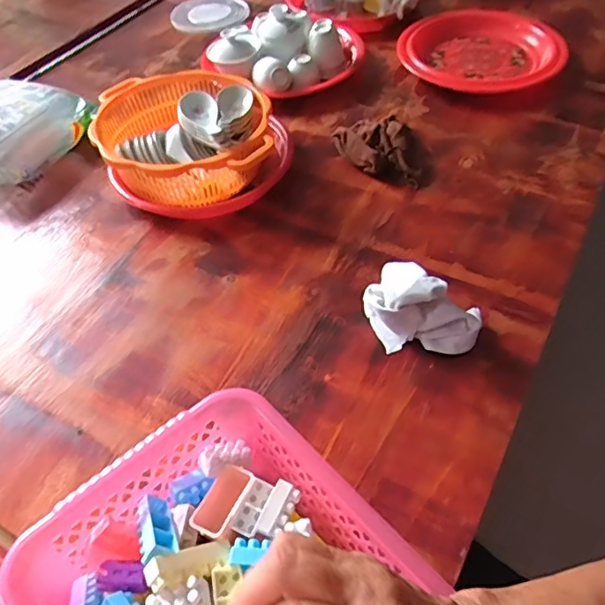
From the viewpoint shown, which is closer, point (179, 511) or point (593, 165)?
point (179, 511)

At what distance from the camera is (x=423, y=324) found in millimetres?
545

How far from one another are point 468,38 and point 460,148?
277 millimetres

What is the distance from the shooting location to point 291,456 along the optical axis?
0.419 m

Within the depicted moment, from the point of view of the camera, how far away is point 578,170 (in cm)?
70.6

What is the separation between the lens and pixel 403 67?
863mm

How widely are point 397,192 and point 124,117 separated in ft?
1.227

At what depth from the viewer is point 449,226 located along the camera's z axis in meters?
0.640

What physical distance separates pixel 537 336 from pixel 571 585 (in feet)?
0.993

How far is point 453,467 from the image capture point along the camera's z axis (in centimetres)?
46.8

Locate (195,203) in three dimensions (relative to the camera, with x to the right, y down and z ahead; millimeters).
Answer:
(-132, -122, 694)

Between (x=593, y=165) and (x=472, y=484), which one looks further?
(x=593, y=165)

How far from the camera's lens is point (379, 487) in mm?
459

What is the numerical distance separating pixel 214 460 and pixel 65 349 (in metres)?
0.241

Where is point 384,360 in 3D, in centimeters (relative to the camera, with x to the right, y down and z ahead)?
(8.2, 5.8, 54.5)

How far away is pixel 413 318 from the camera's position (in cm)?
53.6

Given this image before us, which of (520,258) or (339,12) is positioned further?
(339,12)

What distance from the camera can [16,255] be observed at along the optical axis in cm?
68.6

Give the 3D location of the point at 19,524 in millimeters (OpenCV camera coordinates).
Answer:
(-236, 186, 465)

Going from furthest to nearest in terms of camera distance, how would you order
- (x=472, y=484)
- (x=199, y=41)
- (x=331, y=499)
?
1. (x=199, y=41)
2. (x=472, y=484)
3. (x=331, y=499)

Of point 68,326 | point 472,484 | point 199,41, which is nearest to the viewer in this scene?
point 472,484

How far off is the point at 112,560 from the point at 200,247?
364 millimetres

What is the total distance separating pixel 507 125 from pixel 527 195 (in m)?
0.161
